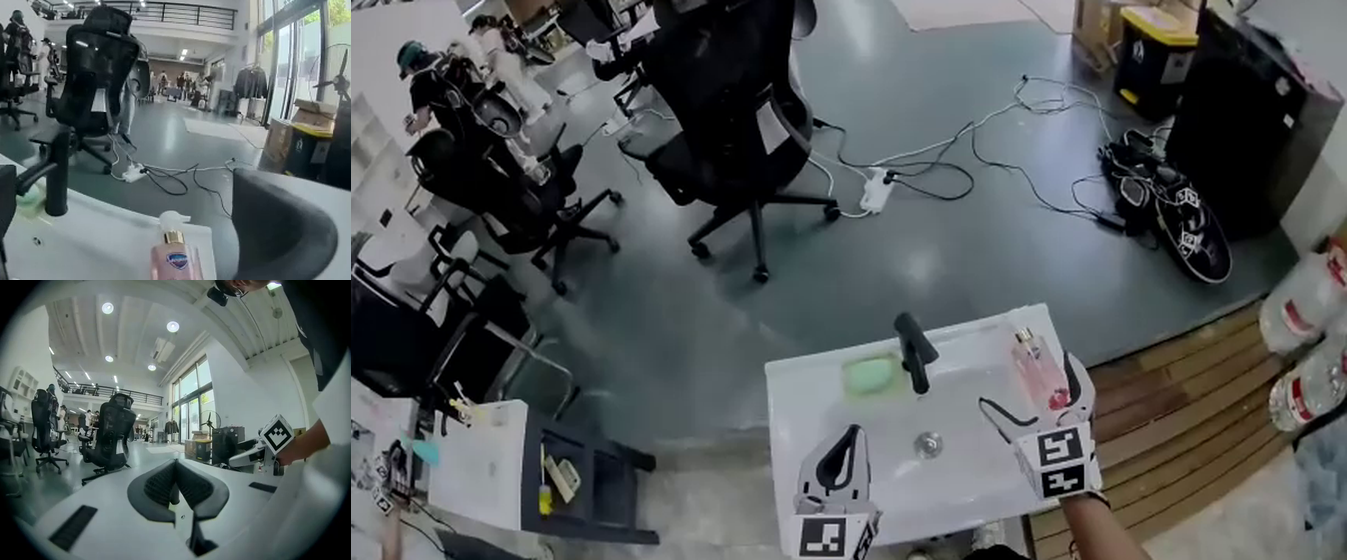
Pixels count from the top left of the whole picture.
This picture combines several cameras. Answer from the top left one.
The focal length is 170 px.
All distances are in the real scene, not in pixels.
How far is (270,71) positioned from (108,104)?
4843 mm

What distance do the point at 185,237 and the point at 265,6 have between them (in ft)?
21.79

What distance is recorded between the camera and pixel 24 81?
4.478 ft

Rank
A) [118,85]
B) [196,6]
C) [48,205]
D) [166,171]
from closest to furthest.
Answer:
[48,205]
[118,85]
[166,171]
[196,6]

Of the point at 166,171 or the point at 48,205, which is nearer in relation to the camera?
the point at 48,205

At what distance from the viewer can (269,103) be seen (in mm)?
4648

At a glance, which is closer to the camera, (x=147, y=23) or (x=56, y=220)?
(x=56, y=220)

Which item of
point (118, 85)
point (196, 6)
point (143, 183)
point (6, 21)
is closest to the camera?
point (118, 85)

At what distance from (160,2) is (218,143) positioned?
5.86m

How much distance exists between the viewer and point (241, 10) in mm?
5216

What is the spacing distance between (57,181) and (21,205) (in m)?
0.11

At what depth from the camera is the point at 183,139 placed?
8.875ft

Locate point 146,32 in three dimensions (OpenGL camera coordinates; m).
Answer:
(-0.918, 4.056, -5.631)

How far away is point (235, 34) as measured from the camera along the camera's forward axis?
19.227 feet

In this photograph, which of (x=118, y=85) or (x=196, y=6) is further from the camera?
(x=196, y=6)

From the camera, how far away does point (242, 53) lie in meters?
5.44

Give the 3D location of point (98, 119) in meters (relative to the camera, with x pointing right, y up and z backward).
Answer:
(-0.511, 0.123, -1.062)

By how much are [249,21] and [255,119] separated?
10.176 ft

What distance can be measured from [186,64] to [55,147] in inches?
314.62

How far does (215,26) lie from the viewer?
230.73 inches

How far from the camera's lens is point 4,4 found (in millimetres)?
1843

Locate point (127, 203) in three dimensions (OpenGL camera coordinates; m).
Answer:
(-0.288, -0.420, -1.095)

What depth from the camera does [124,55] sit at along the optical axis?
0.99 meters
